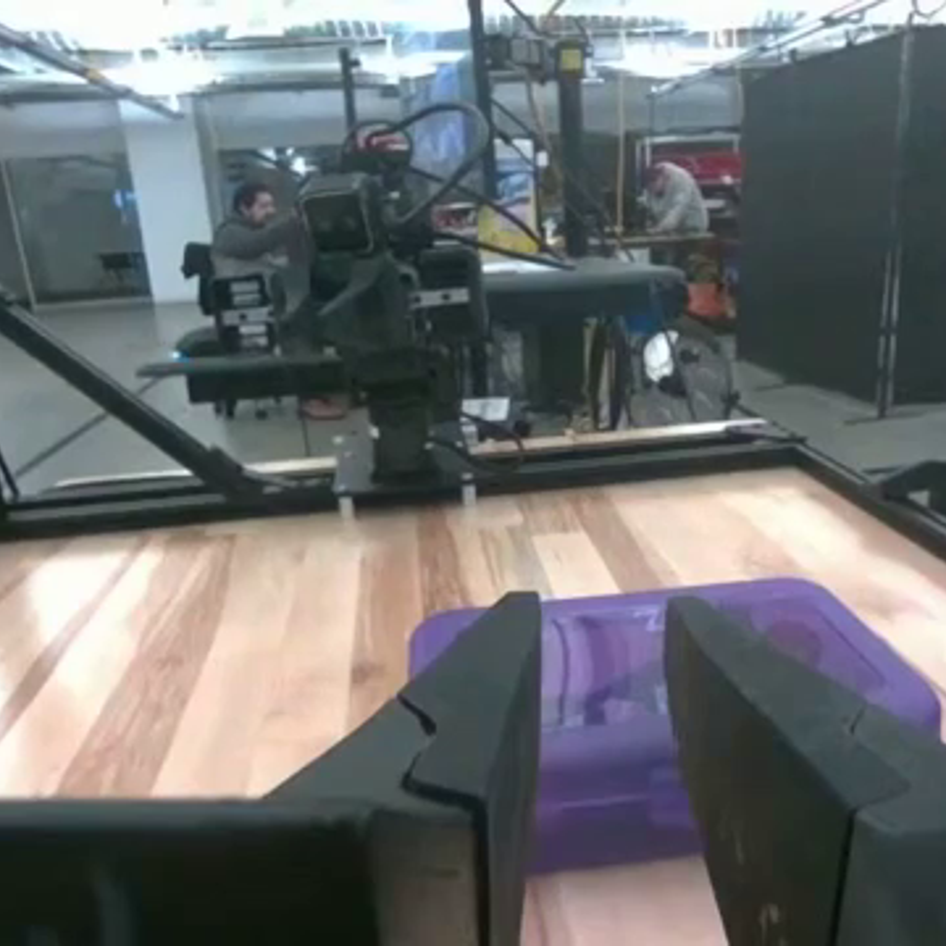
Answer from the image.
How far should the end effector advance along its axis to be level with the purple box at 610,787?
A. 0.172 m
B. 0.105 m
A. 0.172 m
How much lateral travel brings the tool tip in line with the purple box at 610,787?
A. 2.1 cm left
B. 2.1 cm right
B. 2.1 cm right
